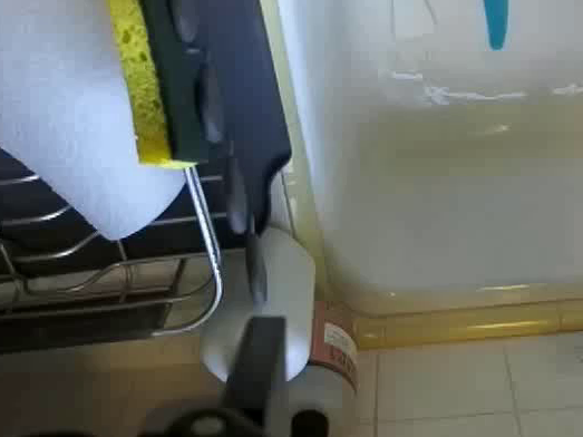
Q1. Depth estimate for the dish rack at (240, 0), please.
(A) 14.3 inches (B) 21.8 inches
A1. (B)

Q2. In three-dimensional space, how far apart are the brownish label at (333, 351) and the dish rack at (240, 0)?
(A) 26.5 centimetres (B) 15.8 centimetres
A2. (A)

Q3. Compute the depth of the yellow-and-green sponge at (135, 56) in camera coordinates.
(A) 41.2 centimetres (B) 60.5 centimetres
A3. (A)

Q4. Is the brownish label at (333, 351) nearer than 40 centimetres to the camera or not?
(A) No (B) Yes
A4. (A)

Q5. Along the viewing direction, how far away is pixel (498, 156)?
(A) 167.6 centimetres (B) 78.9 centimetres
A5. (B)

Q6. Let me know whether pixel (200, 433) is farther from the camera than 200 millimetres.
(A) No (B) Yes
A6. (A)

